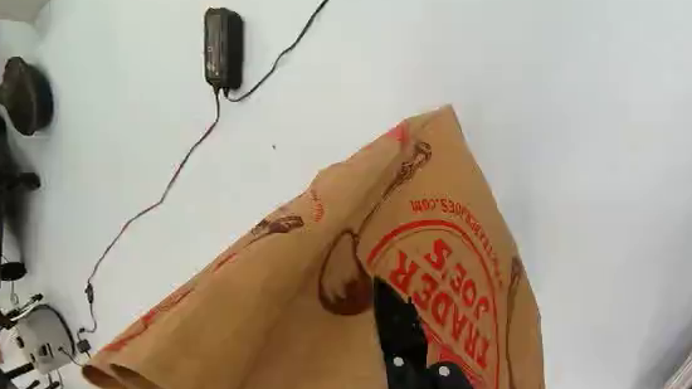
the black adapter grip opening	9.5 cm
